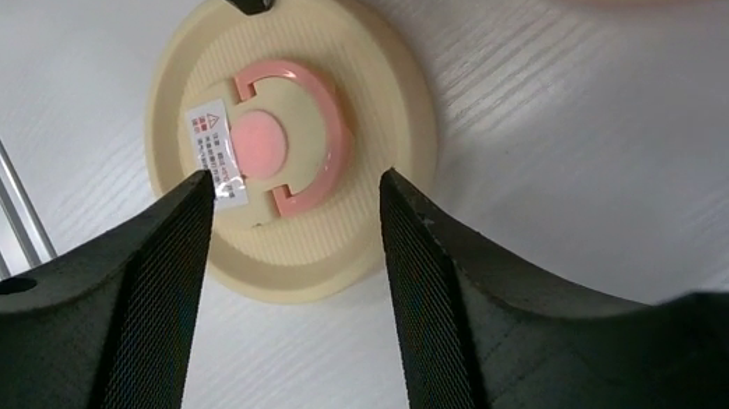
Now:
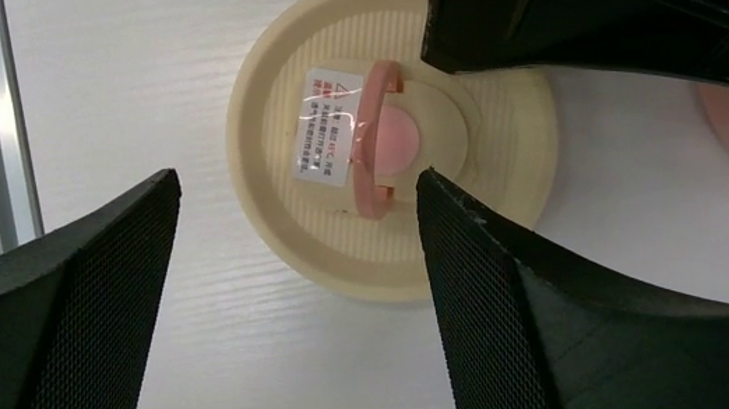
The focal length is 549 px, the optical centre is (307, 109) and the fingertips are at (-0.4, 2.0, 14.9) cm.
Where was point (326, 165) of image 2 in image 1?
[228, 189]
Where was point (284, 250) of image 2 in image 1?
[230, 283]
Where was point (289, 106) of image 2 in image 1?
[193, 152]
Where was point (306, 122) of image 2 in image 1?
[200, 159]
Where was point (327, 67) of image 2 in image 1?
[197, 104]
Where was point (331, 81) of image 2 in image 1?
[203, 115]
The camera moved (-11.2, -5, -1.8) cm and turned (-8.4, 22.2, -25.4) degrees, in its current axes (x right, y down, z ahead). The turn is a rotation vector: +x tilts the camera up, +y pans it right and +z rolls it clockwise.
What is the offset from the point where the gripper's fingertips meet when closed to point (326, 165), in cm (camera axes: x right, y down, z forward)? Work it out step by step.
In image 1: (228, 189)
Lens distortion: small
Corrected for the turn = (228, 189) rotated by (8.4, -22.2, 25.4) degrees = (-20, 16)
Shift in x = -20 − 326 = -346 px
Pixels from centre = -20 − 307 = -327 px
Depth = (focal length × move right − pixels from centre × move ahead) ÷ shift = (549 × (-11.2) − (-327) × (-1.8)) ÷ (-346) = (-6148.8 − 588.6) ÷ (-346) = -6737.4 ÷ (-346) = 19.5 cm
Right of the camera = (x − centre x) × depth ÷ focal length = (326 − 307) × 19.5 ÷ 549 = 0.7 cm
Down from the camera = (y − centre y) × depth ÷ focal length = (165 − 109) × 19.5 ÷ 549 = 2.0 cm
From the fingertips = (right, down, depth) − fingertips = (0.7, 2.0, 19.5) − (-0.4, 2.0, 14.9) = (1.1, 0.0, 4.6) cm
If I closed now, would that point be between the fingertips? no
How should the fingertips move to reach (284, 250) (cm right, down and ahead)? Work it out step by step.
In image 1: (230, 283)
Lens distortion: small
Corrected for the turn = (230, 283) rotated by (8.4, -22.2, 25.4) degrees = (-62, 114)
Shift in x = -62 − 284 = -346 px
Pixels from centre = -62 − 307 = -369 px
Depth = (focal length × move right − pixels from centre × move ahead) ÷ shift = (549 × (-11.2) − (-369) × (-1.8)) ÷ (-346) = (-6148.8 − 664.2) ÷ (-346) = -6813 ÷ (-346) = 19.7 cm
Right of the camera = (x − centre x) × depth ÷ focal length = (284 − 307) × 19.7 ÷ 549 = -0.8 cm
Down from the camera = (y − centre y) × depth ÷ focal length = (250 − 109) × 19.7 ÷ 549 = 5.1 cm
From the fingertips = (right, down, depth) − fingertips = (-0.8, 5.1, 19.7) − (-0.4, 2.0, 14.9) = (-0.4, 3.1, 4.8) cm
If I closed now, would that point be between the fingertips? no
